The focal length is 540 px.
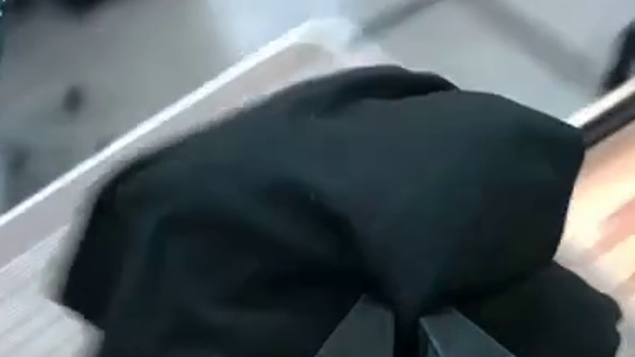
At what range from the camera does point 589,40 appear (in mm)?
1995

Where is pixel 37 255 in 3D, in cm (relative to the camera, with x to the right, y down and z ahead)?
(-16.0, 4.5, 31.3)

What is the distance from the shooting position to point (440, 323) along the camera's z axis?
85mm

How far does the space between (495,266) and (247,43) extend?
2299 millimetres

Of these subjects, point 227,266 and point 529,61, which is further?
point 529,61

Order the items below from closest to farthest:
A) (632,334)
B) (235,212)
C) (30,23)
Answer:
(235,212), (632,334), (30,23)

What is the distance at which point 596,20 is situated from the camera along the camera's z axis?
2.057m

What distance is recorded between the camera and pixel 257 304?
0.400 feet

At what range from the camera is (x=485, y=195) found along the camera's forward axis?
111 millimetres

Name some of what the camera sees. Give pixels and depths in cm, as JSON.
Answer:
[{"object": "crumpled black fabric garment", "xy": [315, 205], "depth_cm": 11.7}]

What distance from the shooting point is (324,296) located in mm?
115

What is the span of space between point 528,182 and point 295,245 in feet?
0.176

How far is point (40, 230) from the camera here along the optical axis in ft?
1.016

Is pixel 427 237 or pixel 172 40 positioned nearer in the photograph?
pixel 427 237

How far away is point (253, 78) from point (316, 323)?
247 millimetres

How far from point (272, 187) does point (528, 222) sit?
5.8cm

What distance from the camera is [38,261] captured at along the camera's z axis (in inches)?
12.42

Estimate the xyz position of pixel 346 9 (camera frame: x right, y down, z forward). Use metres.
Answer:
(0.130, -0.728, 2.382)
